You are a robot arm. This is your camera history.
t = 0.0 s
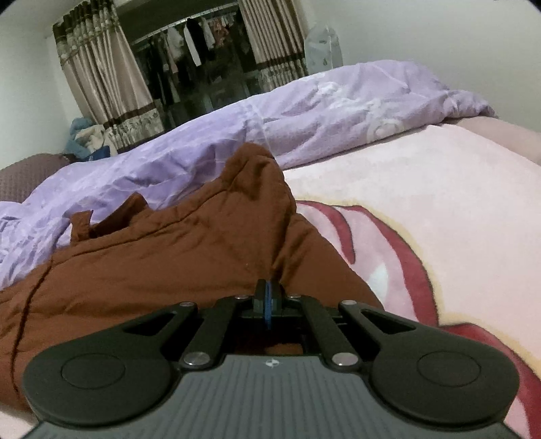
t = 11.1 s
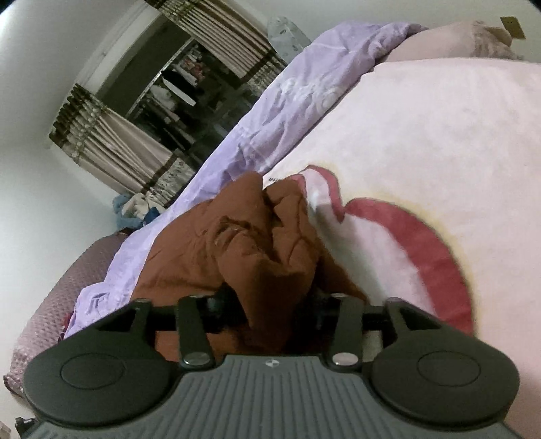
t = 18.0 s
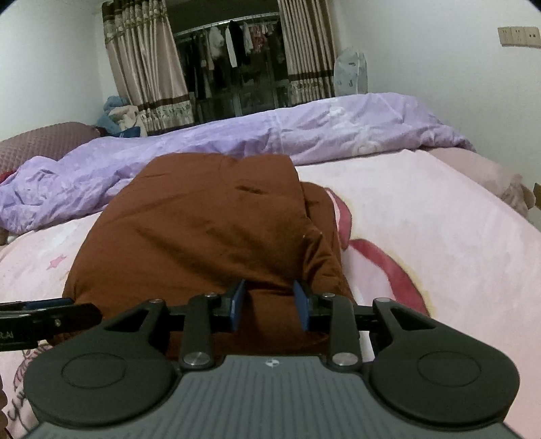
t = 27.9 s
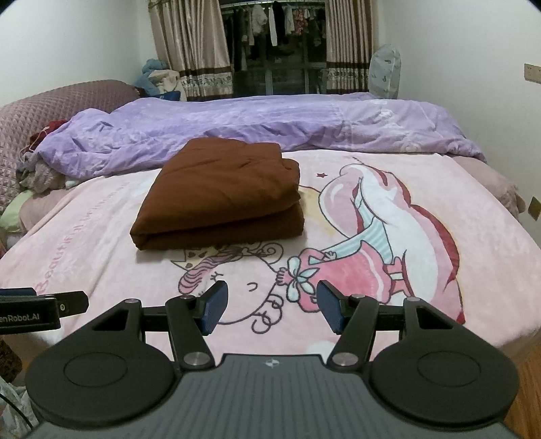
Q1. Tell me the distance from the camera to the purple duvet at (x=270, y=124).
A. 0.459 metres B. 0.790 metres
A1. B. 0.790 metres

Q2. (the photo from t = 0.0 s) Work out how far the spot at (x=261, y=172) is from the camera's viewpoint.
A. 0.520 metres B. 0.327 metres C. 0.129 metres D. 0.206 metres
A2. D. 0.206 metres

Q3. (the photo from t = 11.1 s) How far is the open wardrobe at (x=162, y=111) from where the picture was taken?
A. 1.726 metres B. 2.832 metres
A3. B. 2.832 metres

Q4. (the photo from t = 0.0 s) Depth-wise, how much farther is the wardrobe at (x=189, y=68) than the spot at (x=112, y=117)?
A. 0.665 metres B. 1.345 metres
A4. A. 0.665 metres

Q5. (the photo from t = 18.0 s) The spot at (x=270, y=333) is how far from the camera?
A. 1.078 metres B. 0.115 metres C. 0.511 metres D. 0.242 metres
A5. B. 0.115 metres

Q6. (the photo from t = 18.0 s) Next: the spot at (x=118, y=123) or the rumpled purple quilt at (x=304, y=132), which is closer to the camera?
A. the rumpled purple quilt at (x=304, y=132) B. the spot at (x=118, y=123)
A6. A. the rumpled purple quilt at (x=304, y=132)

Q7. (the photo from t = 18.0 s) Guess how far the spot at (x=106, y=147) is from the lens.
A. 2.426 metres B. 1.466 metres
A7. B. 1.466 metres

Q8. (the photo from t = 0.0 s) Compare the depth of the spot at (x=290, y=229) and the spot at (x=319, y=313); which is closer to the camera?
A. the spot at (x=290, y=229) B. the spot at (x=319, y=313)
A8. B. the spot at (x=319, y=313)

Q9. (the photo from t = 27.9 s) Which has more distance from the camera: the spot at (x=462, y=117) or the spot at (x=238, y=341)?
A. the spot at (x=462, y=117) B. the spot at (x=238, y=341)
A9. A. the spot at (x=462, y=117)

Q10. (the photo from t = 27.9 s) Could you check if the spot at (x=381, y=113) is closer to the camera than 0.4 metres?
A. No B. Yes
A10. A. No

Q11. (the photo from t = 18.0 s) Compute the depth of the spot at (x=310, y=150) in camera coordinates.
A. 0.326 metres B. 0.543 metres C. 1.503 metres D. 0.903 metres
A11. B. 0.543 metres

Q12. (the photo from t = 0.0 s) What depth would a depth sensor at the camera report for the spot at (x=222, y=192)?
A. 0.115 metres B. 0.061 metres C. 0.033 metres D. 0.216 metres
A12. D. 0.216 metres

